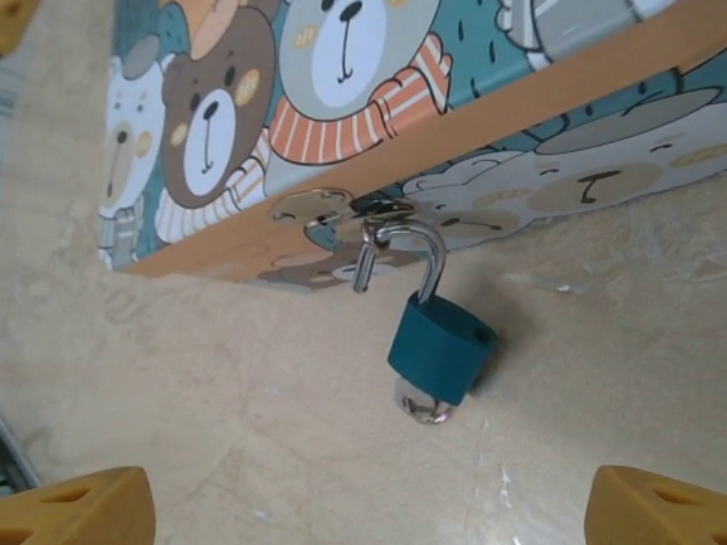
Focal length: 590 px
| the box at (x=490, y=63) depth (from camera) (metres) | 0.086 |
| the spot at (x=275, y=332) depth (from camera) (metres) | 0.231 |
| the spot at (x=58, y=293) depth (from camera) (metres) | 0.409 |
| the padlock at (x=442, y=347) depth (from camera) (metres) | 0.148 |
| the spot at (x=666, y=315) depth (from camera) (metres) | 0.132 |
